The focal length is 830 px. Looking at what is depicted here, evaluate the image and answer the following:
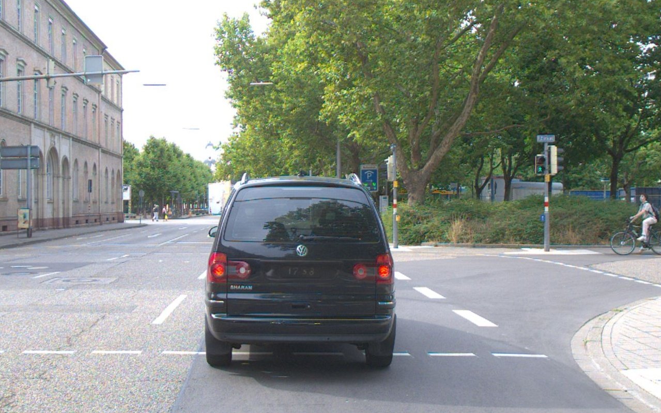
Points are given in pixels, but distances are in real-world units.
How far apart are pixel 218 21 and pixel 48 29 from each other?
10175 mm

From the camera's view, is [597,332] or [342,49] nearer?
[597,332]

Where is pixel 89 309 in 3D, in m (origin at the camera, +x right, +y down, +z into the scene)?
(-3.35, 1.36, 11.45)

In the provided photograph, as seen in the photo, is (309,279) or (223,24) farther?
(223,24)

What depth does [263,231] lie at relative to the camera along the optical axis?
7237 millimetres

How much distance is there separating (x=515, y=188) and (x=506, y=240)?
34428mm

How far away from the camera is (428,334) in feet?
31.9

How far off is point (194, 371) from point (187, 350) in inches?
40.1

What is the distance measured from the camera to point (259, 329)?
22.1 feet

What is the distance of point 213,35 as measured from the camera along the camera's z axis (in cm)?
5014

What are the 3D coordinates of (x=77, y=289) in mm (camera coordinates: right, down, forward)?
(-4348, 1352, 14163)

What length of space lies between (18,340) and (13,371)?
5.49 ft

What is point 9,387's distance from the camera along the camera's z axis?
672 cm

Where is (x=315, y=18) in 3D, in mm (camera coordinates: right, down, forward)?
(-549, -6374, 29721)

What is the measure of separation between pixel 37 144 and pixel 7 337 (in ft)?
131

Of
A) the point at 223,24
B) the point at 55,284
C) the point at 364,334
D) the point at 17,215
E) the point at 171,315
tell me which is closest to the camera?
the point at 364,334

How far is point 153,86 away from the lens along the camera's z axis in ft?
160

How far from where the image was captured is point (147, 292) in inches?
545

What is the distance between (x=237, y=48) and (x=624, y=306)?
132 feet

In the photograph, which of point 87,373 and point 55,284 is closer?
point 87,373

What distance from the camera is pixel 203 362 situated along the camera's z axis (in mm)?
7995

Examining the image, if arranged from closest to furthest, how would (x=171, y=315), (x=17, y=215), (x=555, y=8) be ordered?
(x=171, y=315), (x=555, y=8), (x=17, y=215)

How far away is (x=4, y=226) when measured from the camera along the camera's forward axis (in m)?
40.3
